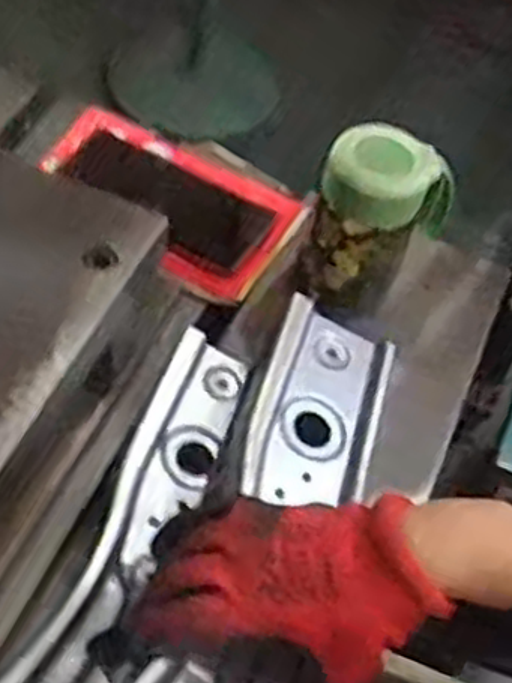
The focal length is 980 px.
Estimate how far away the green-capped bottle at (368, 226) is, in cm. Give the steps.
Opposite edges: (357, 124), (357, 304)
Real size ≈ 12.2 cm
Size in the image = 304 - 124 = 180 px
Depth = focal length * real size / size in the image = 980 * 12.2 / 180 = 66.4 cm
